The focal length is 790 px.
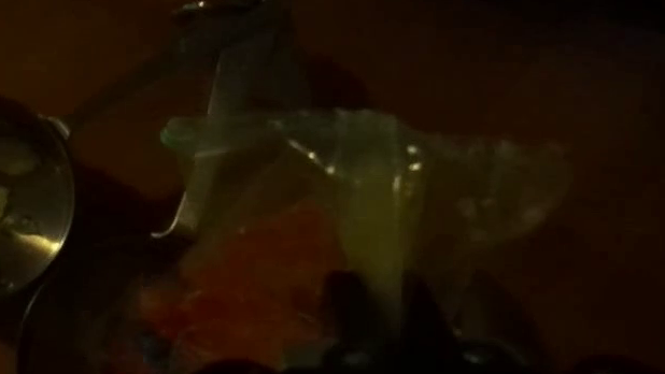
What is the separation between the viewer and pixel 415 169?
0.169 metres

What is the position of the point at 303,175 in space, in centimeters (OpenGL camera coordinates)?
(-0.6, 0.2, -17.3)

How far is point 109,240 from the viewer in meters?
0.233

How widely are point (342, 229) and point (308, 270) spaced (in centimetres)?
1.2

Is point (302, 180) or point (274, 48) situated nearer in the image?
point (302, 180)

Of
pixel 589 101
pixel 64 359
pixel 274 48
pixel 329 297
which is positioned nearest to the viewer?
pixel 329 297

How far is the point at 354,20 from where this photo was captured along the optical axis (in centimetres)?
30.4

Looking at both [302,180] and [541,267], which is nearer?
[302,180]

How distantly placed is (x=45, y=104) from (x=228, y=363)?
0.162m

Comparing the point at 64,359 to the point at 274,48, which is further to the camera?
the point at 274,48

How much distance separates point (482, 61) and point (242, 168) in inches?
6.88

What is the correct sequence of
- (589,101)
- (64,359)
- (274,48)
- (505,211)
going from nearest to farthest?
(505,211) < (64,359) < (274,48) < (589,101)

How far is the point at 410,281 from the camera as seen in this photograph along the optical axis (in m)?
0.164

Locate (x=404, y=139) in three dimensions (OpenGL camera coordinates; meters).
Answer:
(0.015, 0.010, -0.173)

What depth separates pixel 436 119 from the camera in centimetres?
31.1

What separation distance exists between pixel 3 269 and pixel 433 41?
0.597 feet

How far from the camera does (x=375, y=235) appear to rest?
0.540 feet

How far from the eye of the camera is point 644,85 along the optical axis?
35.6 cm

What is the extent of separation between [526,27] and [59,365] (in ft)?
0.742

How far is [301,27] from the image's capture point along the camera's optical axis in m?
0.294

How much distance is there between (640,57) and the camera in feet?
1.173

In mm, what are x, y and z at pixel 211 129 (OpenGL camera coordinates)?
(-27, 13, -175)

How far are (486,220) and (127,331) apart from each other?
4.89 inches
